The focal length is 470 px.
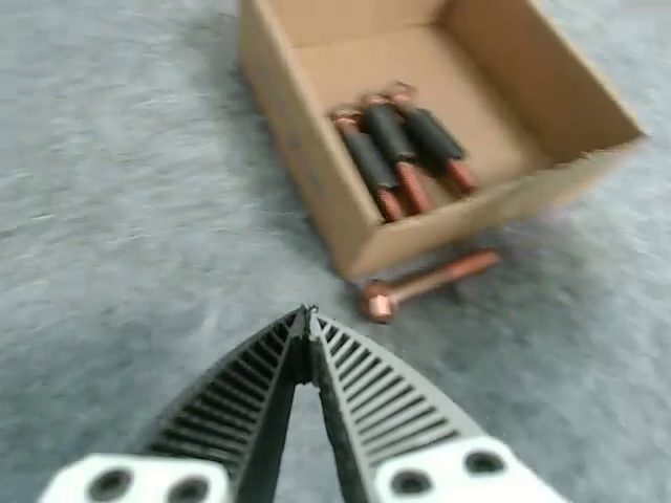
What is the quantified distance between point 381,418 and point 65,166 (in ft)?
0.64

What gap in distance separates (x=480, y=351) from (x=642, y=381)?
77mm

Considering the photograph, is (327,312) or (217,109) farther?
(217,109)

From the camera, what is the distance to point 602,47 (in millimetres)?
335

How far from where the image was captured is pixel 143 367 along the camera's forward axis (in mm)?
180

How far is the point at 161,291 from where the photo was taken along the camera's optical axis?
195mm

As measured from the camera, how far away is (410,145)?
0.24 m

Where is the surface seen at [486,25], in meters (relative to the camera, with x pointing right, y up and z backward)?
(0.094, 0.140, -0.295)

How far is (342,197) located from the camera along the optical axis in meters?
0.18

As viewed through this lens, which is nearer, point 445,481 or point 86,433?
point 445,481

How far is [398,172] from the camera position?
23.4 centimetres

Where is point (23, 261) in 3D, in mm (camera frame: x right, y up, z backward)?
(-126, -4, -192)

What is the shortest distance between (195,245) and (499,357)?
14.2 centimetres

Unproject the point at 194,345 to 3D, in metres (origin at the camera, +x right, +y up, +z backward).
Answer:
(-0.056, -0.037, -0.188)

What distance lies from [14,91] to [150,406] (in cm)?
17.1

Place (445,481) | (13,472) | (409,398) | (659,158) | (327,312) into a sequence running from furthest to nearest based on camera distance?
(659,158) → (327,312) → (13,472) → (409,398) → (445,481)

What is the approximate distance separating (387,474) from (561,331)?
17.5 centimetres

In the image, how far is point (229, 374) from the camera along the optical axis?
0.338ft

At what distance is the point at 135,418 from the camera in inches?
6.76

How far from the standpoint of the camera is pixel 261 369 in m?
0.11

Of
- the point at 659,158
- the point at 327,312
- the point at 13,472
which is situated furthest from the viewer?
the point at 659,158

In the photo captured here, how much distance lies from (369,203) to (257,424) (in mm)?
101

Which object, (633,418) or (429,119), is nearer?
(633,418)
